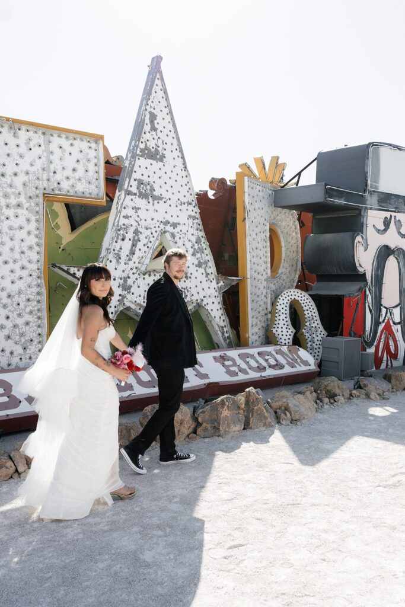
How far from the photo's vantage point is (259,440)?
5.11 metres

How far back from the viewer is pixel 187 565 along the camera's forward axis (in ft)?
9.23

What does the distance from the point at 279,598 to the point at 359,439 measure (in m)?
2.99

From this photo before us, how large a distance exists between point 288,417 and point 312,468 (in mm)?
1365

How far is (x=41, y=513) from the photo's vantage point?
3342mm

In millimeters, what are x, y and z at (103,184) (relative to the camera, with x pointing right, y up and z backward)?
(-1189, 1427, -6445)

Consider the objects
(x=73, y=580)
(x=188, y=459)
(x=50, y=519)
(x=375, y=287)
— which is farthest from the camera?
(x=375, y=287)

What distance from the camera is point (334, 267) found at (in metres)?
9.13

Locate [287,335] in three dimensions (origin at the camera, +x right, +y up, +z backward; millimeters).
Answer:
(1351, -506, -8555)

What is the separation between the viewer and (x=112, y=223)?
21.8ft

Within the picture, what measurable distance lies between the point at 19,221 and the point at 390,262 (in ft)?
21.6

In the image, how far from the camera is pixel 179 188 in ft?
24.5

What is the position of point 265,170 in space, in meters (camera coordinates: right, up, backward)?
(1.18, 2.51, -10.12)

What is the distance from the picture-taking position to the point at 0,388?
5.15m

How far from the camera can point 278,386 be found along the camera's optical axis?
25.0ft

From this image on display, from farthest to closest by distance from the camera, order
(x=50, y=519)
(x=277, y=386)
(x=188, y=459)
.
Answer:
(x=277, y=386) > (x=188, y=459) > (x=50, y=519)

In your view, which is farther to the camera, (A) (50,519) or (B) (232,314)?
(B) (232,314)

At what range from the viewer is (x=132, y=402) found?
586 cm

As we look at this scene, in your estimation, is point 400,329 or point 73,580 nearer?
point 73,580

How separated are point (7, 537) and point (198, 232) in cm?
525

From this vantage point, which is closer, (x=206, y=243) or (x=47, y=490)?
(x=47, y=490)

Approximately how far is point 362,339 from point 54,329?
21.6ft

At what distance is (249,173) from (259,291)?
2306mm
